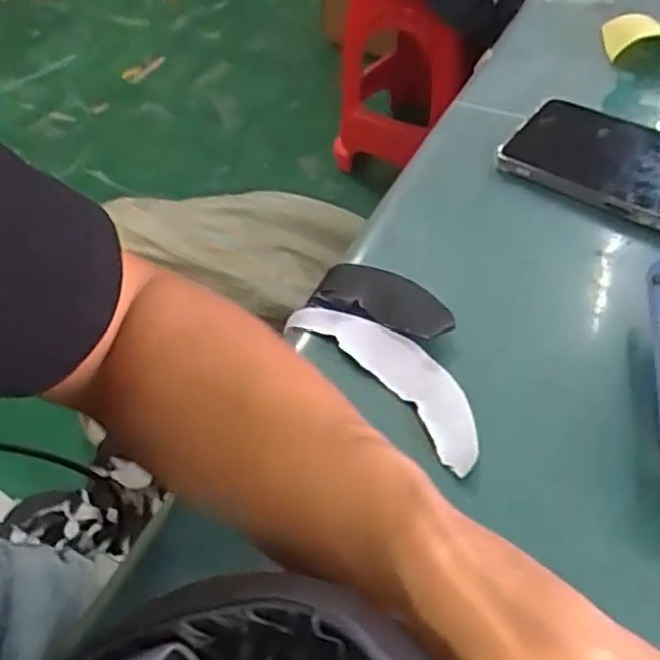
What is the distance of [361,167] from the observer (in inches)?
68.77

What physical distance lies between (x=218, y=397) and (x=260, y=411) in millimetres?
20

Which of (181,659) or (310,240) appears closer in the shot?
(181,659)

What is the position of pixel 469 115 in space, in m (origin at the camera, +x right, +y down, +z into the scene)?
(0.105, -0.161, 0.527)

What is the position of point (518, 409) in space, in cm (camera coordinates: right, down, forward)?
(14.7, 6.2, 54.7)

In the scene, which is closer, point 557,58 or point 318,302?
point 318,302

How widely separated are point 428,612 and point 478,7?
1.36m

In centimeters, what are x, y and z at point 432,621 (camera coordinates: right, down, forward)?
(2.6, 7.3, 17.6)

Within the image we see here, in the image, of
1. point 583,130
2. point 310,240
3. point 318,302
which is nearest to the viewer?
point 318,302

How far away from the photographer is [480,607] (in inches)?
6.77

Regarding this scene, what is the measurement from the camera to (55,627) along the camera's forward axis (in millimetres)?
409

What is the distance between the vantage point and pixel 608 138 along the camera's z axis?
1.572 feet

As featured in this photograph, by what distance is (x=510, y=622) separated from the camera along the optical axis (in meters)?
0.17

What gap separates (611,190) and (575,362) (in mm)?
125

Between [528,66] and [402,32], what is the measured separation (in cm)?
117.9

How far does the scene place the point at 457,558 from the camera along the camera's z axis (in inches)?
7.25

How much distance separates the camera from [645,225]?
0.43m

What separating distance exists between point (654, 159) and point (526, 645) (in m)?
0.38

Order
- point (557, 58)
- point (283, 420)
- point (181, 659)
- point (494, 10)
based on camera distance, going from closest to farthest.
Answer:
1. point (181, 659)
2. point (283, 420)
3. point (557, 58)
4. point (494, 10)

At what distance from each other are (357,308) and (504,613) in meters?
0.24

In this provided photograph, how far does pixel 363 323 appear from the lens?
39.1 centimetres

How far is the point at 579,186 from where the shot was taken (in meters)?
0.45
